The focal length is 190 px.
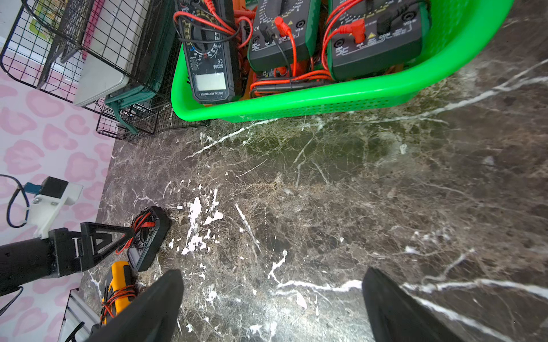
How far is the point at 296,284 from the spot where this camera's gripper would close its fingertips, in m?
0.18

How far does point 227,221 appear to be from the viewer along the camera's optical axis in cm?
32.7

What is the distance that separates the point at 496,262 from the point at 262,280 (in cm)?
24.3

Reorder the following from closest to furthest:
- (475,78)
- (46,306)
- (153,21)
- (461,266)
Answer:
(461,266), (475,78), (153,21), (46,306)

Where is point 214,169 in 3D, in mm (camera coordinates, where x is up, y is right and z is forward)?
(4, -110, 369)

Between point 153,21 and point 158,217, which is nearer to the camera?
point 153,21

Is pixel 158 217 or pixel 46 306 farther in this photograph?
pixel 46 306

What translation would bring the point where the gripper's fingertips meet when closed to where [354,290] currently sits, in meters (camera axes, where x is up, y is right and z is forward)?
(-0.073, 0.092, 0.118)

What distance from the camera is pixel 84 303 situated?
533 mm

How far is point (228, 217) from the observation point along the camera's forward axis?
32.8 centimetres

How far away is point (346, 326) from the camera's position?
21.0cm

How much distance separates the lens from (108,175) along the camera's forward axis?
622 mm

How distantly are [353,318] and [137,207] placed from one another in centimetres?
52.0

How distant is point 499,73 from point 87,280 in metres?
0.93

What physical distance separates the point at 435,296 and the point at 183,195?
412 millimetres

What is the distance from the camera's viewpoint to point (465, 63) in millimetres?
128

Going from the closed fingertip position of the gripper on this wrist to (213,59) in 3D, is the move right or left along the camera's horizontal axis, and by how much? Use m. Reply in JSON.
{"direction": "left", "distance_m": 0.071}

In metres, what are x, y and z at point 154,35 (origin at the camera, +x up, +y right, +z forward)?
(0.226, -0.207, 0.340)

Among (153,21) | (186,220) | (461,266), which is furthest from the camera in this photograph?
(186,220)

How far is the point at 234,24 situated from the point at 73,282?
0.84 metres

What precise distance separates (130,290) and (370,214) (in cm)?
48.9

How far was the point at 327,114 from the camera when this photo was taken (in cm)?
27.1

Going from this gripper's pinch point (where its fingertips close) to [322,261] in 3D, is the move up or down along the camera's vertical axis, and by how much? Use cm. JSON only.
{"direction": "down", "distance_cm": 5.3}

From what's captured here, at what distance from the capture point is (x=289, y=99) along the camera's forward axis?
0.19m

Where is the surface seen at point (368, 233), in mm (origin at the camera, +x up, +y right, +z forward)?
(-66, 109, 217)

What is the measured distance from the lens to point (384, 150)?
226mm

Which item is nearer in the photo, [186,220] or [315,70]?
[315,70]
